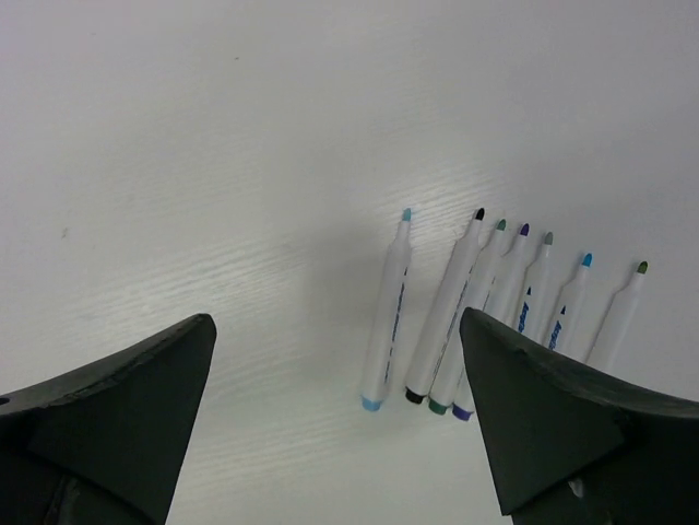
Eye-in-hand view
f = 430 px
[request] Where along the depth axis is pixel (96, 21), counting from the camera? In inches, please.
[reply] 9.7 inches
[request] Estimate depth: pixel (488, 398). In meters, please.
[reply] 0.122 meters
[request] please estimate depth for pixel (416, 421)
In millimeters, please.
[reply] 244 millimeters
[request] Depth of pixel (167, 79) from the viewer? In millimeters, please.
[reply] 244 millimeters
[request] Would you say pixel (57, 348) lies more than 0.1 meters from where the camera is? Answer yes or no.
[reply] Yes
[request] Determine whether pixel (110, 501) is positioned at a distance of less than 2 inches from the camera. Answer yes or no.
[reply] No
